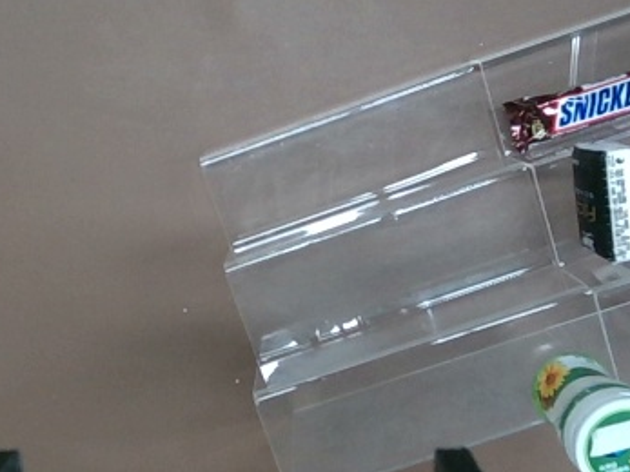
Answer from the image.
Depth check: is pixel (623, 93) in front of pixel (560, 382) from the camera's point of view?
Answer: No
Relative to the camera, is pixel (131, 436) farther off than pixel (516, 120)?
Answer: Yes
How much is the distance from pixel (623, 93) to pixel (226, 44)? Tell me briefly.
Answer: The real-world distance between pixel (623, 93) and pixel (226, 44) is approximately 295 mm.
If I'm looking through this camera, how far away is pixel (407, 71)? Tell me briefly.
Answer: In this image, the depth of pixel (407, 71) is roughly 571 mm.
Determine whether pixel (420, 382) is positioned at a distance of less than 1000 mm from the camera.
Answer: Yes
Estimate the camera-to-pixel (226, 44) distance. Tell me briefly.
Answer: Pixel (226, 44) lies at roughly 568 mm from the camera.
